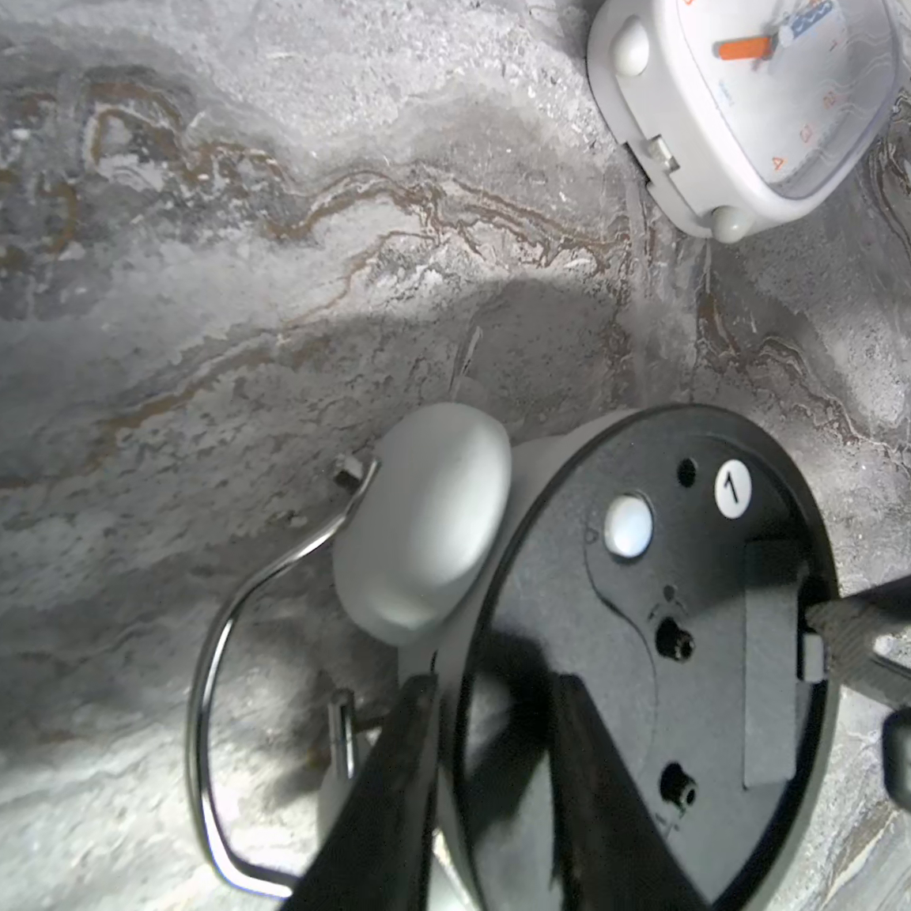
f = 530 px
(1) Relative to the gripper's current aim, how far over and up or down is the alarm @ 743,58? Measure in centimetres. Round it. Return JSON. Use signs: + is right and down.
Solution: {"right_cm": 7, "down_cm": -10}
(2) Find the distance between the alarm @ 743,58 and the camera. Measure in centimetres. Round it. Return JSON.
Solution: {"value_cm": 15}
